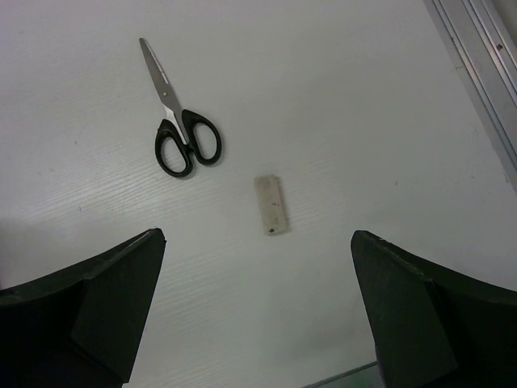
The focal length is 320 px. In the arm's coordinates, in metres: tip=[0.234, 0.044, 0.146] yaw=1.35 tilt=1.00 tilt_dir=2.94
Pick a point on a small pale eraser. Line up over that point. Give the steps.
Small pale eraser: at (266, 185)
Where the gripper would land: (263, 237)
Gap right in the image ~ 0.004 m
Gap up in the image ~ 0.047 m
Image right, in the arm's axes = (cos(yaw), sin(yaw)) = (cos(1.35), sin(1.35)) = (0.219, 0.976)
Image up, in the arm's axes = (-sin(yaw), cos(yaw)) = (-0.976, 0.219)
Move = gap right * image right + gap up * image up = 0.004 * (0.219, 0.976) + 0.047 * (-0.976, 0.219) = (-0.045, 0.014) m
New position = tip + move = (0.234, 0.044) + (-0.045, 0.014) = (0.189, 0.058) m
Length of the move = sqrt((-0.045)**2 + 0.014**2) = 0.047 m
Lined up before the move (within 0.02 m)? 0.047 >= 0.02, so no
